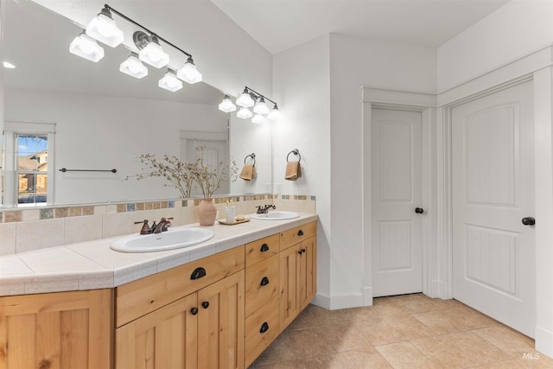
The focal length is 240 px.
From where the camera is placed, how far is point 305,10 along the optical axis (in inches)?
79.3

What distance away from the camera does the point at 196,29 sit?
1.82 metres

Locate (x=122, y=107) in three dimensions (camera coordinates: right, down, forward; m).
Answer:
(-0.91, -0.45, 1.42)

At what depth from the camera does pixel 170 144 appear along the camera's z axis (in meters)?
1.64

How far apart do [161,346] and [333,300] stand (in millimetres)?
1692

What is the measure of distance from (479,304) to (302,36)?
299 centimetres

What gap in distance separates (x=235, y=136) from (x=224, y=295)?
4.67ft

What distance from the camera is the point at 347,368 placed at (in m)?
1.52

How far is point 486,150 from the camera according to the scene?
2.12m

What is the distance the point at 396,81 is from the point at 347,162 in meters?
0.97

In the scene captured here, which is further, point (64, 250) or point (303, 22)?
point (303, 22)

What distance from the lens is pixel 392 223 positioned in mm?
2484

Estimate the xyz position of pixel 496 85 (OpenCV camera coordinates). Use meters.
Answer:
(1.80, -0.81, 1.96)

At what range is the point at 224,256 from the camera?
1.23m

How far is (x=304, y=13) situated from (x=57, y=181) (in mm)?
2132

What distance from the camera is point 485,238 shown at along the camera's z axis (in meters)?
2.14

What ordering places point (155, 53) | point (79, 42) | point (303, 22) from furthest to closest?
point (303, 22) > point (155, 53) > point (79, 42)

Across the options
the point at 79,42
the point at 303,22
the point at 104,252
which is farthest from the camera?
the point at 303,22

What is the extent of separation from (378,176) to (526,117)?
3.76 feet

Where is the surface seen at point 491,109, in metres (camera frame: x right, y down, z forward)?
(1.86, -0.65, 2.09)

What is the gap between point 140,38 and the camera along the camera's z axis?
145cm

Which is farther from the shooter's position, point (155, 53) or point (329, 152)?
point (329, 152)

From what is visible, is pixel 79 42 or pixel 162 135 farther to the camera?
pixel 162 135
